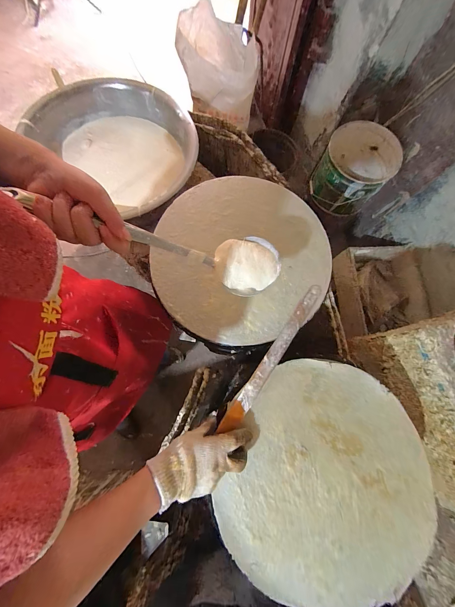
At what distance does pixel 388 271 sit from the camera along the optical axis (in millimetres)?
1317

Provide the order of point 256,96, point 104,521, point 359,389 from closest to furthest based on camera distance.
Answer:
point 104,521 → point 359,389 → point 256,96

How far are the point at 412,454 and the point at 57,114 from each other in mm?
1287

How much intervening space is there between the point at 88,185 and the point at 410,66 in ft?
4.864

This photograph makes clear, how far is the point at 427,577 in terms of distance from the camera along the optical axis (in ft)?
2.361

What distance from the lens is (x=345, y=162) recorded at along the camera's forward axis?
1.200 meters

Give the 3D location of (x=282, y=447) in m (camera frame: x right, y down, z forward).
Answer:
(0.097, 0.256, 0.433)

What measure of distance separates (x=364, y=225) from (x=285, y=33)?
1090 millimetres

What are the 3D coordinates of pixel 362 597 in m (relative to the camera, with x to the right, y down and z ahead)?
(0.212, 0.460, 0.382)

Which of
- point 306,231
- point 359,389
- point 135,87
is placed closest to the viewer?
point 359,389

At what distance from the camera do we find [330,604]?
0.380m

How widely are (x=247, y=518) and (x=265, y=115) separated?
214.8cm

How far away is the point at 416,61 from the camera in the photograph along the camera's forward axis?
1.002 meters

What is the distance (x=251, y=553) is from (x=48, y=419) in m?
0.397

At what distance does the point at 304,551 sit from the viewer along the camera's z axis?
0.395m

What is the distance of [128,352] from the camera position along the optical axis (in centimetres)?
54.8

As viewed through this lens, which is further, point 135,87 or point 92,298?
point 135,87

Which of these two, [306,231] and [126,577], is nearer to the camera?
[306,231]

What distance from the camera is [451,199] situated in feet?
3.364

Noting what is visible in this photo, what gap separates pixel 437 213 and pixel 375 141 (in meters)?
0.426

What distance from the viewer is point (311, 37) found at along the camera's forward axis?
45.97 inches

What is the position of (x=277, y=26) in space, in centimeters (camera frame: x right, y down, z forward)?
(26.4, -147.6, 130.0)

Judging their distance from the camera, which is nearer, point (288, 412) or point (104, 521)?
point (104, 521)
